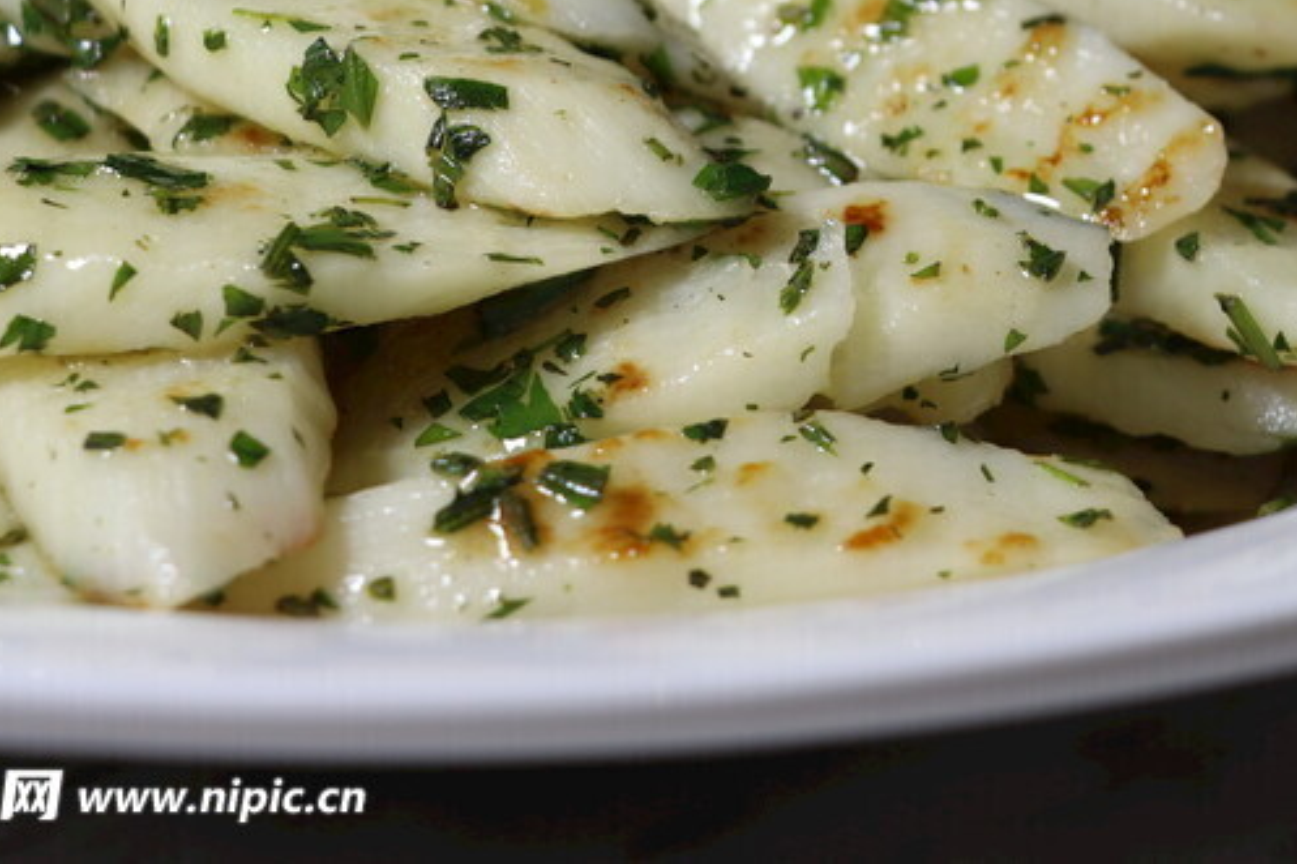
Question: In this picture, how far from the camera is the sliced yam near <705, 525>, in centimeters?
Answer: about 30.1 cm

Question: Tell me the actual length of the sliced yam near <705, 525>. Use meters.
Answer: about 0.065 m

